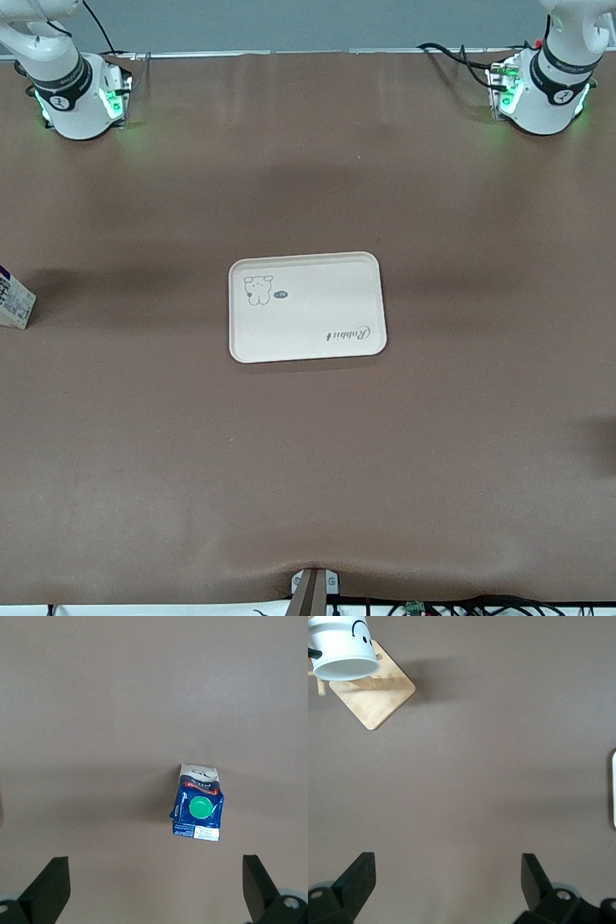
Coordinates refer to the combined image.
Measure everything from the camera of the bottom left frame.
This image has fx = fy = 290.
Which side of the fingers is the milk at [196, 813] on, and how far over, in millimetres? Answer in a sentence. The arm's lateral step to align the jaws with the milk at [196, 813] is 45 millimetres to the right.
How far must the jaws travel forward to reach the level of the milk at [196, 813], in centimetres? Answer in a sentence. Moving straight along its axis, the tool tip reaches the level of the milk at [196, 813] after 26.6 centimetres.
